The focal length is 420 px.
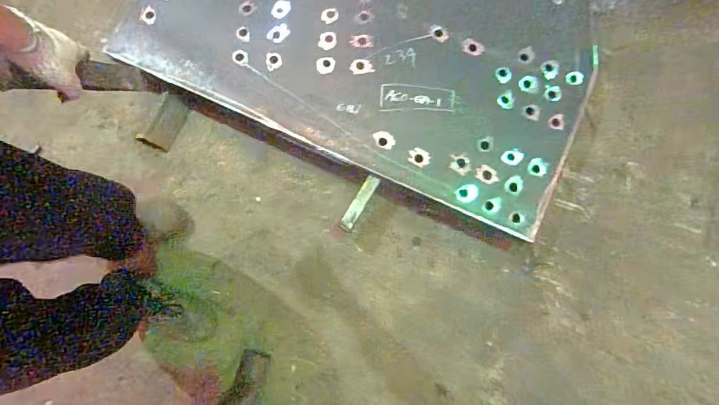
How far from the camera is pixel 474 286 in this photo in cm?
106.5

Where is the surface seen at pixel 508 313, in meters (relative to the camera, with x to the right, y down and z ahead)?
(0.373, 0.276, 1.047)

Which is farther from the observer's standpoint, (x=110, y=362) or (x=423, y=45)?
(x=423, y=45)

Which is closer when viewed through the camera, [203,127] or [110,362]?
[110,362]

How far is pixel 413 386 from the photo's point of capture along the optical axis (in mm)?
1031

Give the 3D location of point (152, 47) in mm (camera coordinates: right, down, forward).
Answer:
(-574, -431, 1163)

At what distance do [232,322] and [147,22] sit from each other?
0.86 metres

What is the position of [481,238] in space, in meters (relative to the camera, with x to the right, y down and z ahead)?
(0.322, 0.095, 1.102)

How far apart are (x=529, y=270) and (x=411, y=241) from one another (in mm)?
320

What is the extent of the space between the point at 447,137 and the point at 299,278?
0.53 metres

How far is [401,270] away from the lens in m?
1.09

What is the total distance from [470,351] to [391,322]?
20.5 cm

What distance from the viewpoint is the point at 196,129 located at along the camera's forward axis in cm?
116.9

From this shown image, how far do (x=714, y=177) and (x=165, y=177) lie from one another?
1514 millimetres

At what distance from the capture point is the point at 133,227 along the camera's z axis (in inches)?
28.06

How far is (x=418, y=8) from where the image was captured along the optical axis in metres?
1.15

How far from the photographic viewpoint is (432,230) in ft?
3.67

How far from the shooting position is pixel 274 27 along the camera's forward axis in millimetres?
1144

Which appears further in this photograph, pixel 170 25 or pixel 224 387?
pixel 170 25

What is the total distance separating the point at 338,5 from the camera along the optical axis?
116.1cm

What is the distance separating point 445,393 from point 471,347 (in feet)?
0.42
